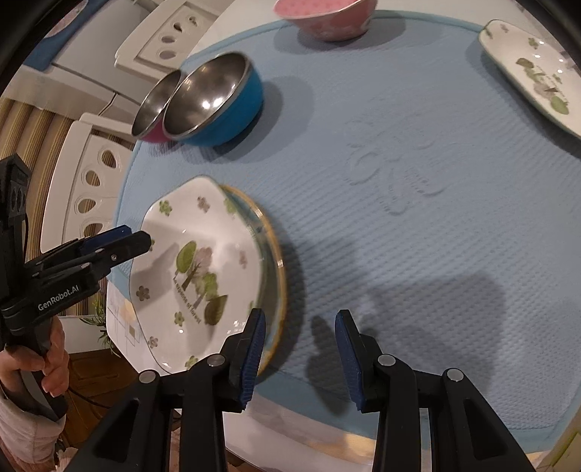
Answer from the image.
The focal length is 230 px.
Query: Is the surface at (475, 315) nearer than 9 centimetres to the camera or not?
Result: no
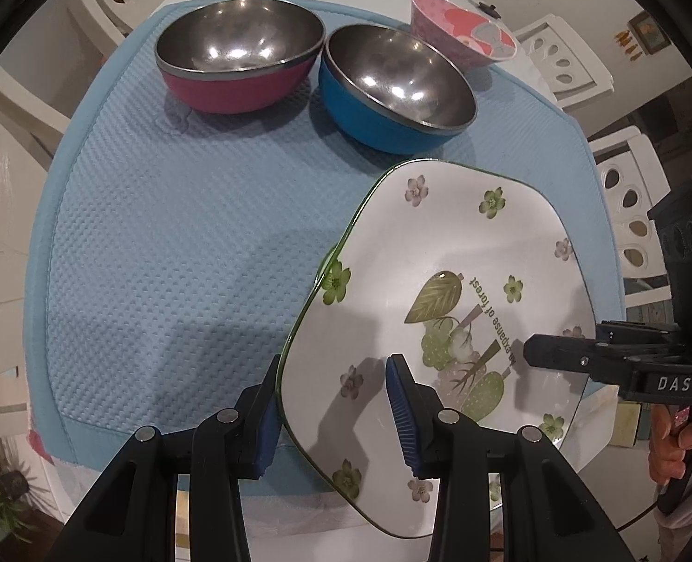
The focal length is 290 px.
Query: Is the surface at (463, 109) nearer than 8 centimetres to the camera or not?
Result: no
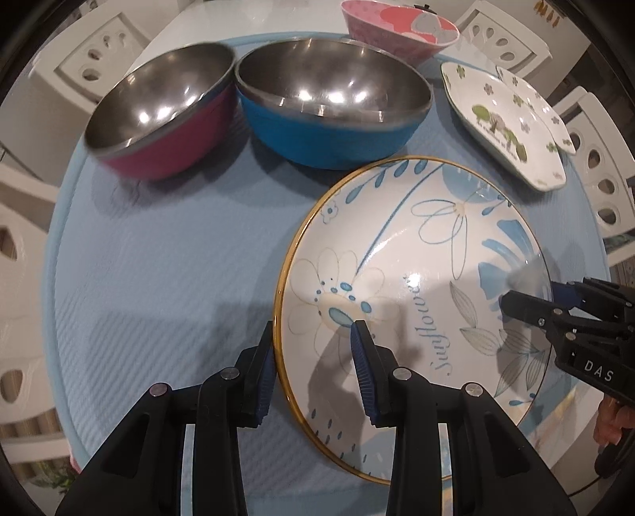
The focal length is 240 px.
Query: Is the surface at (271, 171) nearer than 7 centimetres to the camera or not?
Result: no
